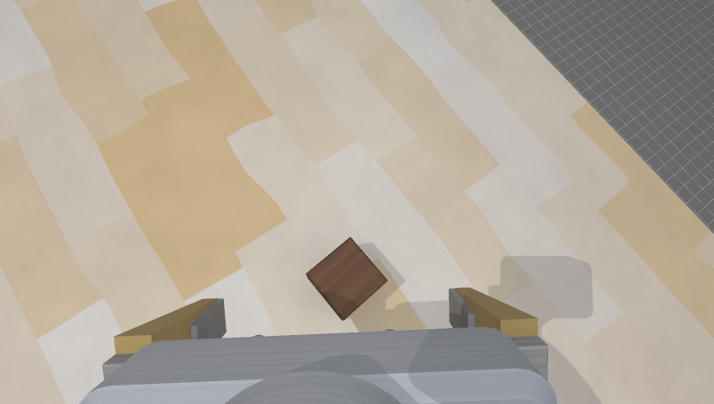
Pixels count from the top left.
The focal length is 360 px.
Order pixel (697,31) and the cube at pixel (346,279) by distance to the camera: which is closest?
The cube at pixel (346,279) is nearer.
Order pixel (685,91) and pixel (38,225) by distance to the camera: which is closest?
Pixel (38,225) is nearer.
Less than 48 cm from the camera: is that where pixel (190,118) is?
Yes
